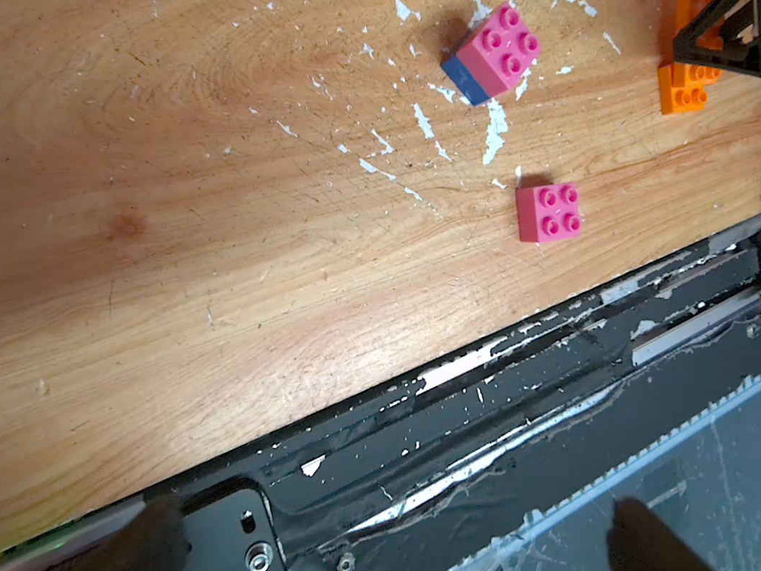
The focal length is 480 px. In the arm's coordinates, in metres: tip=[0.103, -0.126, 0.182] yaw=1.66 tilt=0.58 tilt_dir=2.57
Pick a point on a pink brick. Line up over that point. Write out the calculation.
Pink brick: at (550, 214)
Spot straight below the gripper: (272, 346)
Gap right in the image: about 0.161 m
Gap up in the image: about 0.067 m
Image right, in the arm's axes = (cos(yaw), sin(yaw)) = (cos(1.66), sin(1.66)) = (-0.089, 0.996)
Image up, in the arm's axes = (-sin(yaw), cos(yaw)) = (-0.996, -0.089)
Move = gap right * image right + gap up * image up = 0.161 * (-0.089, 0.996) + 0.067 * (-0.996, -0.089) = (-0.081, 0.154) m
Target = tip + move = (0.103, -0.126) + (-0.081, 0.154) = (0.022, 0.028) m
Length of the move = sqrt((-0.081)^2 + 0.154^2) = 0.174 m
Lined up to begin with (within 0.02 m)? 0.174 >= 0.02, so no
